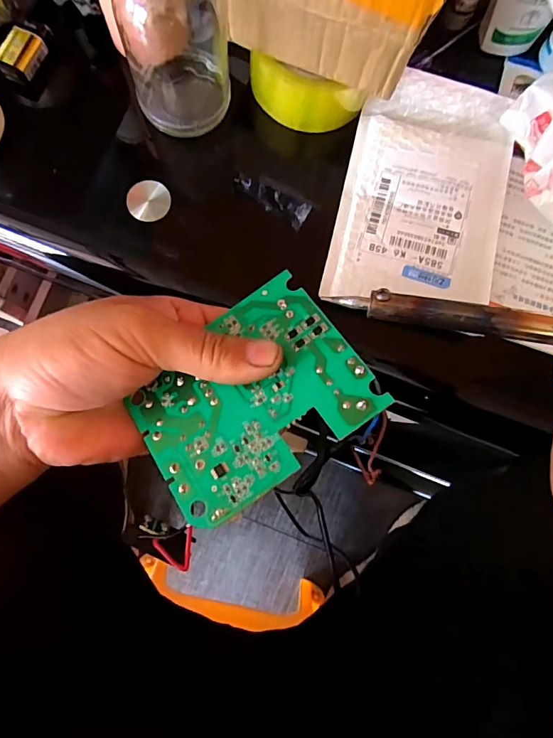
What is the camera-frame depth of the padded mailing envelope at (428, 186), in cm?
34.9
